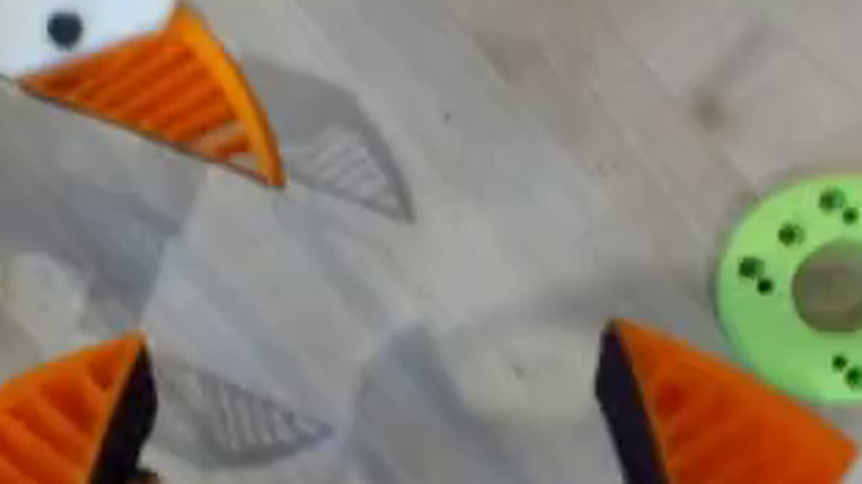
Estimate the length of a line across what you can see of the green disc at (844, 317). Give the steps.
Actual size ≈ 8.6 cm
Opposite edges: (844, 175), (844, 402)
Size in pixels = 402 − 175 = 227 px
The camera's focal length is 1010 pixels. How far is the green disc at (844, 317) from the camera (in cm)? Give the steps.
Depth = focal length × actual size ÷ size in pixels = 1010 × 8.6 ÷ 227 = 38.3 cm
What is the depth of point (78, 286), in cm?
47.3
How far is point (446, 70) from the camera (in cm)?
43.0
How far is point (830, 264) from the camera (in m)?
0.40
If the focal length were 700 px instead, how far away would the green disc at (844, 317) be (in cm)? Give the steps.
Depth = focal length × actual size ÷ size in pixels = 700 × 8.6 ÷ 227 = 26.5 cm
